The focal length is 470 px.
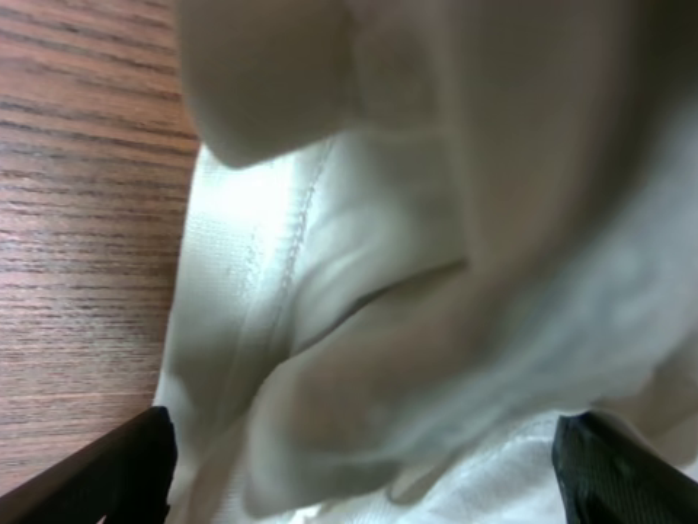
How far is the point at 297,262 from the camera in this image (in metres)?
0.090

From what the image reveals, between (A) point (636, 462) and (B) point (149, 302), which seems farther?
(B) point (149, 302)

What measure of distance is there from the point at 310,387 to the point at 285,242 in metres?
0.031

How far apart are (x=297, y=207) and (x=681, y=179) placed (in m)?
0.072

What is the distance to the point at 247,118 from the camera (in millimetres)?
74

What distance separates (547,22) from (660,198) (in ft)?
0.138

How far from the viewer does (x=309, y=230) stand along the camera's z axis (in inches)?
3.39

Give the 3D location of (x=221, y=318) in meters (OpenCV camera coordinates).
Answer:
(-0.025, 0.011, 0.096)

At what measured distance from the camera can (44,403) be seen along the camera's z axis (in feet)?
0.333

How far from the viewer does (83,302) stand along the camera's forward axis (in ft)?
0.292

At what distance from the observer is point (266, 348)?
0.100 m

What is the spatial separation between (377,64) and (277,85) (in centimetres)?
1.5

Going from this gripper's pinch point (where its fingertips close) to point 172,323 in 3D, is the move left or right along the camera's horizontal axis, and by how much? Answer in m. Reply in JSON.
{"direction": "left", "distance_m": 0.038}

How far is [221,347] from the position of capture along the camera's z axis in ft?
0.328

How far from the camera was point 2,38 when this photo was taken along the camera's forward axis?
0.064 meters

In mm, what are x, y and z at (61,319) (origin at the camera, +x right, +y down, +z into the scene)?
(-54, 11, 90)

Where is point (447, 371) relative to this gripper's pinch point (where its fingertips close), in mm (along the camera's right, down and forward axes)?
(17, -12, -1)

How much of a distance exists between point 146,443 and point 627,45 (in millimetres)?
106

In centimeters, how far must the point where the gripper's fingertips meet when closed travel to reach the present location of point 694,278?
7.9

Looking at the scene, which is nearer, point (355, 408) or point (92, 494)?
point (92, 494)

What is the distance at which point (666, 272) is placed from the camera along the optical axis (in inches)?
3.77

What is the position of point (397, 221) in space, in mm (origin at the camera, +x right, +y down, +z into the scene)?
(9, -7, 85)

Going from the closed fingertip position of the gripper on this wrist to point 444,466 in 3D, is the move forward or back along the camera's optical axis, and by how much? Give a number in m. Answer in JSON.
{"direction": "forward", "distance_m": 0.018}

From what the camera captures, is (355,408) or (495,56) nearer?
(495,56)

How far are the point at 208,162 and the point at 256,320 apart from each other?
1.33 inches
